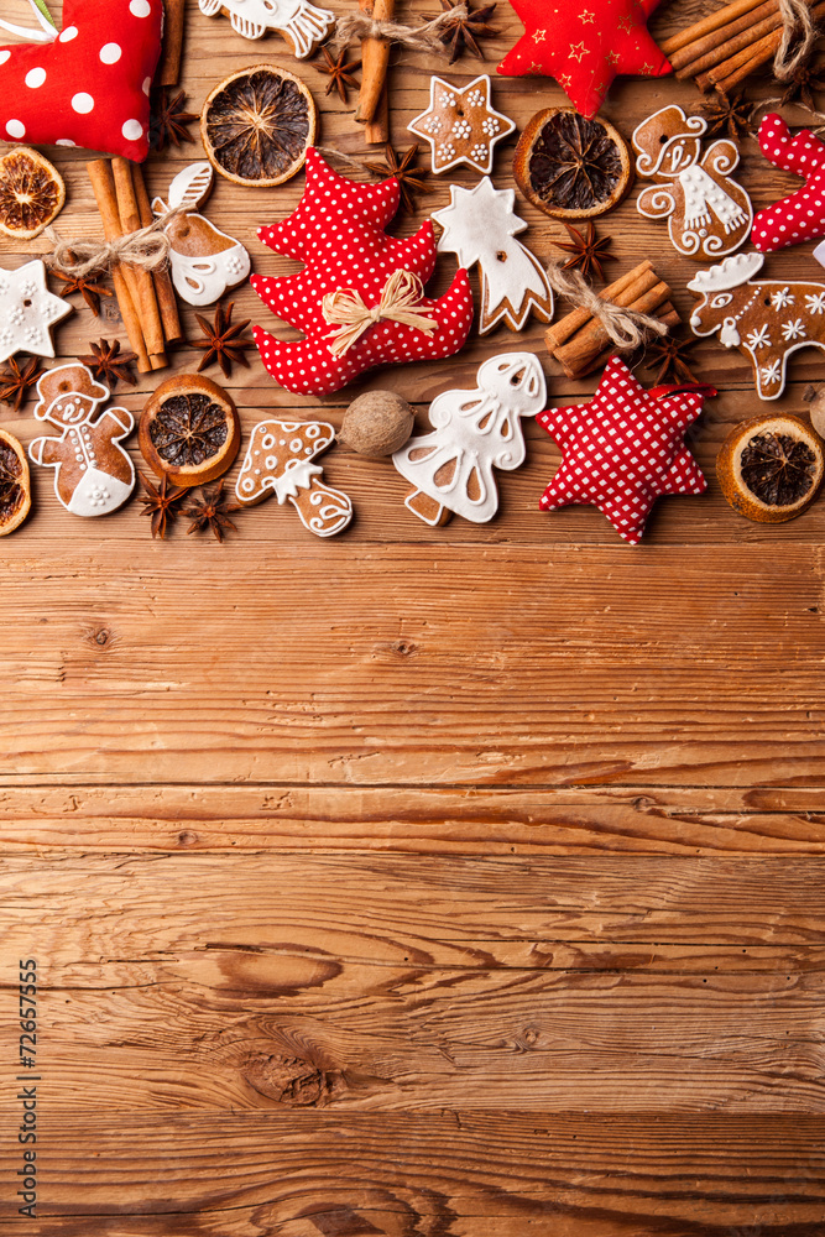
Distance of the gingerbread cookie near x=473, y=440 relative to the cinnamon stick near x=118, y=272? Answer in a sentence.
That's roughly 165 millimeters.

Guess the length of the bundle of cinnamon sticks near x=134, y=280. Answer in a sentence.
It measures roughly 89 millimeters.

